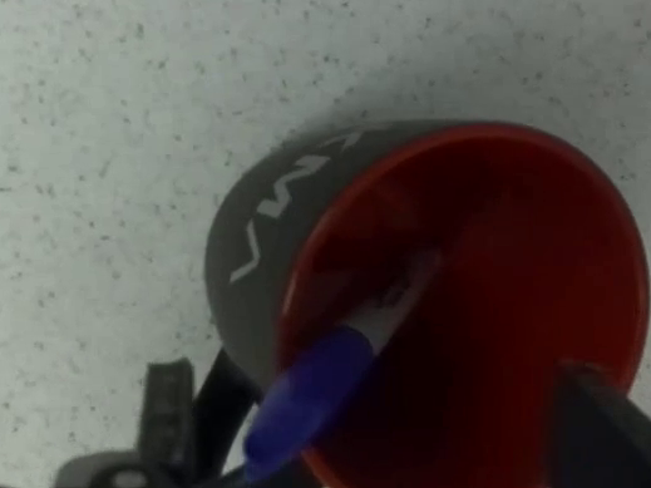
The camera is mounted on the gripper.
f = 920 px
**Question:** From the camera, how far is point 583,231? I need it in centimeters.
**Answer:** About 22.2 cm.

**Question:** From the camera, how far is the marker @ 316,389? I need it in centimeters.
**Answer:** About 18.0 cm.

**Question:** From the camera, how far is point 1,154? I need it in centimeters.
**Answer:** About 23.9 cm.

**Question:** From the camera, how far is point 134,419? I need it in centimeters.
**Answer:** About 26.7 cm.

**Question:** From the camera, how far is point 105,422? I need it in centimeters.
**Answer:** About 26.4 cm.

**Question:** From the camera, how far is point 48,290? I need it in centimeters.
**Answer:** About 25.1 cm.

